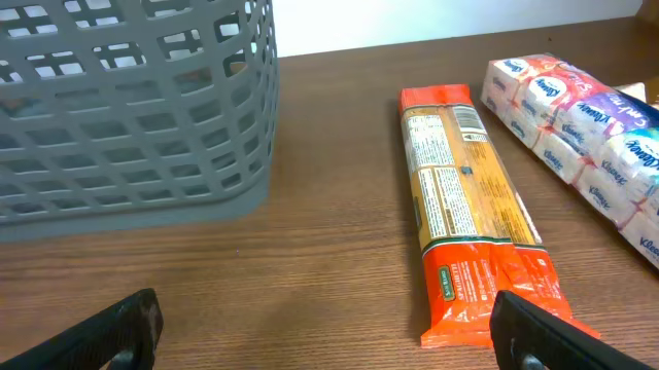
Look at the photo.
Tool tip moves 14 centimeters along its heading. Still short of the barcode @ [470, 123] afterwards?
Yes.
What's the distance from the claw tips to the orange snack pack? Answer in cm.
17 centimeters.
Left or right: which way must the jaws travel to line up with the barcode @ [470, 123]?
Right.
